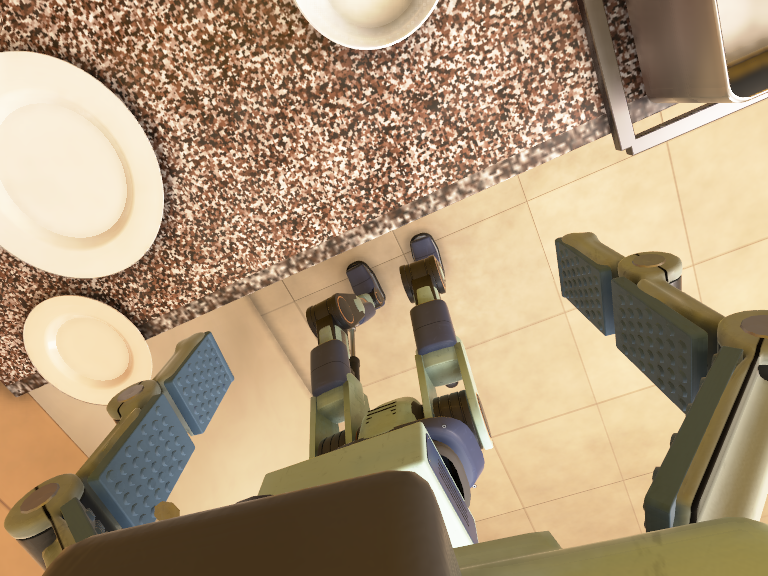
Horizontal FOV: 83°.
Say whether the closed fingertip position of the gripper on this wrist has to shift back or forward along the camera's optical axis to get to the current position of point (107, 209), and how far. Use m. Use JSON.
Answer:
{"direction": "forward", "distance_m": 0.362}

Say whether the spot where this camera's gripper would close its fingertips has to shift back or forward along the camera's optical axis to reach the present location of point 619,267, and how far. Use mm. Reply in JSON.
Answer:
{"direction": "back", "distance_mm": 45}

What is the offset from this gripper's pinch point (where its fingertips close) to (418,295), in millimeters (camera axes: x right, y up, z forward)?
(80, -7, 827)

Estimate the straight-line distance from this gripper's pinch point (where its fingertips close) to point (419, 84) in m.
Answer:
0.377

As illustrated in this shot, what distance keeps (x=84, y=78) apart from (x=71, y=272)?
239 mm

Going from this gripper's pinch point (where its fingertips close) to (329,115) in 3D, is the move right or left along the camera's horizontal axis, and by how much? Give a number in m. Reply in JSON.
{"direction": "left", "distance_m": 0.061}

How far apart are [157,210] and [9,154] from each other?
18.5 cm

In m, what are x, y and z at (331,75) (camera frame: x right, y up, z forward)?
(-0.057, 0.231, 0.469)

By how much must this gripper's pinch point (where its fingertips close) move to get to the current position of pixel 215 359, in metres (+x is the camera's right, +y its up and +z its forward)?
(-0.067, -0.019, 0.000)

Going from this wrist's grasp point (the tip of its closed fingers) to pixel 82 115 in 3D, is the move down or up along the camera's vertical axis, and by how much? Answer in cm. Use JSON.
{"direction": "up", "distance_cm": 20.6}

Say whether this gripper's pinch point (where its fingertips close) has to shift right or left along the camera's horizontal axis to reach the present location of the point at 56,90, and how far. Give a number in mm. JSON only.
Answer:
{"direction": "left", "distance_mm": 359}

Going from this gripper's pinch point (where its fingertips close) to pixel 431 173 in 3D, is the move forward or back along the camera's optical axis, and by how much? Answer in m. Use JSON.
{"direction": "forward", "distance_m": 0.332}

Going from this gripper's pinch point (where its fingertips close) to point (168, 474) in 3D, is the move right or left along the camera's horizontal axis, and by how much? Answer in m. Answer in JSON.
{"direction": "left", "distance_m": 0.065}

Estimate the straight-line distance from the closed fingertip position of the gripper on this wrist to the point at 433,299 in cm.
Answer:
81.3

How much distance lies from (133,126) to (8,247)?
24.3 cm

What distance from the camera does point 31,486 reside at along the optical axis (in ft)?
2.090

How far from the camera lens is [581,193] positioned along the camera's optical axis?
4.666 ft

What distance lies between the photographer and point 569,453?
1849 mm

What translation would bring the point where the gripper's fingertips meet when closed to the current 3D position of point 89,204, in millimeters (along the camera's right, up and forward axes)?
(-364, 113, 361)

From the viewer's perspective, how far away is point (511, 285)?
1.560 m
